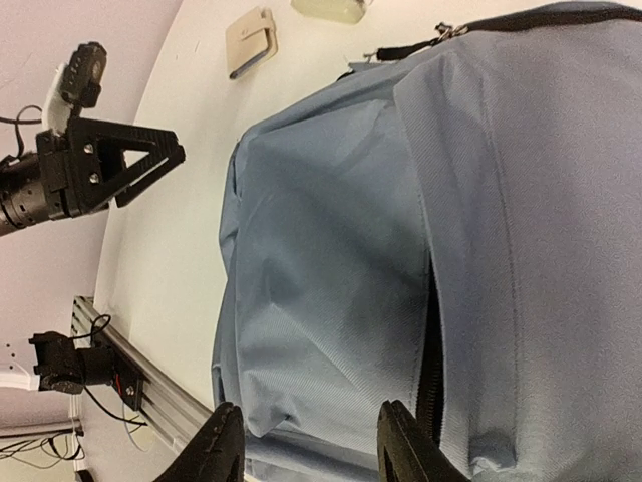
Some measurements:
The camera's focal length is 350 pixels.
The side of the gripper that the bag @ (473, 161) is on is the right.
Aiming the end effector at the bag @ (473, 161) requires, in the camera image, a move up.
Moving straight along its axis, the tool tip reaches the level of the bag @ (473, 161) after 4.3 inches.
